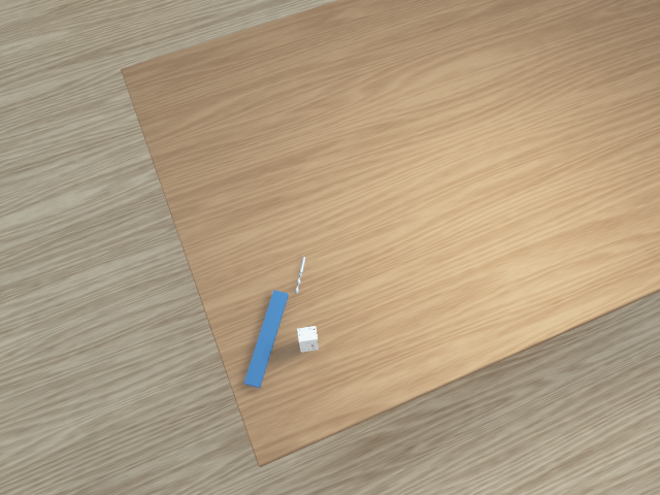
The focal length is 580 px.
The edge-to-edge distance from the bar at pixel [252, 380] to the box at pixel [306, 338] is 4.1cm.
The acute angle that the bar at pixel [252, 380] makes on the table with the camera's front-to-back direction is 16°.
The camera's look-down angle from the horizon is 66°.
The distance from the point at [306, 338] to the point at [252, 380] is 12.2cm.
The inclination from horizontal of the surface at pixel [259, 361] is 0°.
